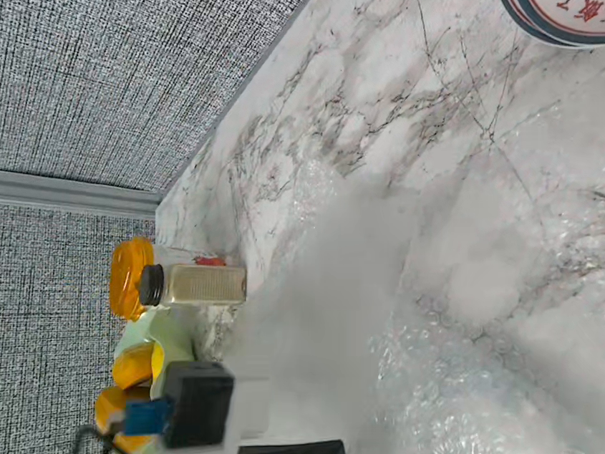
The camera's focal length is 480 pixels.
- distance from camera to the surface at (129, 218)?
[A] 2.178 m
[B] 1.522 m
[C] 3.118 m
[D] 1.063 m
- D
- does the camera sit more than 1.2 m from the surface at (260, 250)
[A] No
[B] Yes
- A
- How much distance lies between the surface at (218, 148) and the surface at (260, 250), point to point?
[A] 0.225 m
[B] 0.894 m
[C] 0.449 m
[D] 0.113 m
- A
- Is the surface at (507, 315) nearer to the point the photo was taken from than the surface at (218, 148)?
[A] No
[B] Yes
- B
